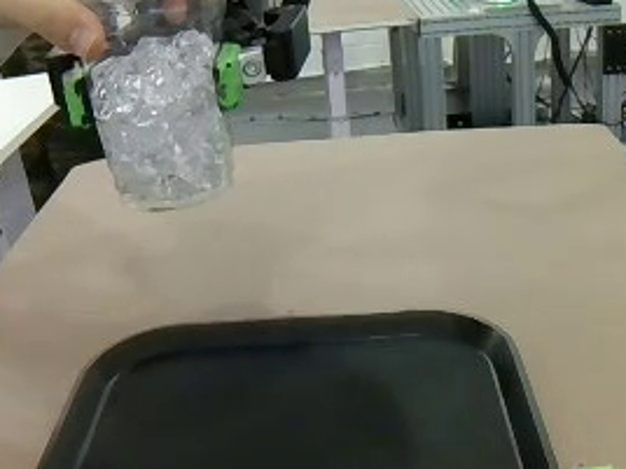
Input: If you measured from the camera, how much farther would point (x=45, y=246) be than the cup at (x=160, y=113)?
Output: 36.0 cm
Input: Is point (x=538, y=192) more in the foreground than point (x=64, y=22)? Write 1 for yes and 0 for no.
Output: 0
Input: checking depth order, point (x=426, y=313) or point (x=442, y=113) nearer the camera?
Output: Point (x=426, y=313)
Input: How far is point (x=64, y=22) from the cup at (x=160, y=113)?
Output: 6.6 cm
